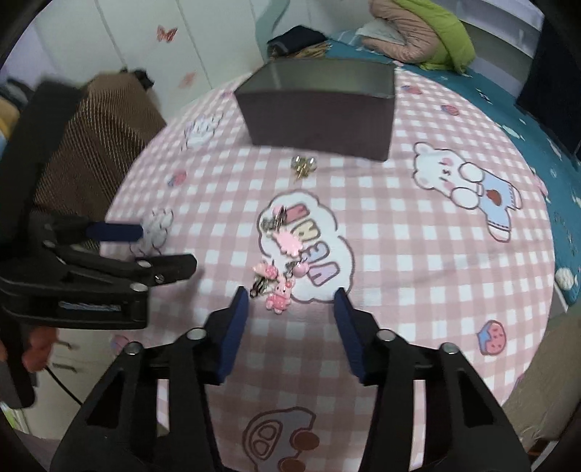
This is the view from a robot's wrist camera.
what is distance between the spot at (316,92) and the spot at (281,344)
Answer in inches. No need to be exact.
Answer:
7 in.
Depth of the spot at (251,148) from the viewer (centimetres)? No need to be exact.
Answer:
22 cm.
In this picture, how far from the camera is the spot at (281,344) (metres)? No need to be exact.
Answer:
0.13 m.
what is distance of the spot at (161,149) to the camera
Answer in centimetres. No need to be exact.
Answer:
28 cm.
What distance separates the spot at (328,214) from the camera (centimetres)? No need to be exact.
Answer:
17 cm.
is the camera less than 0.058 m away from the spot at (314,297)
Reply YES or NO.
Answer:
NO.
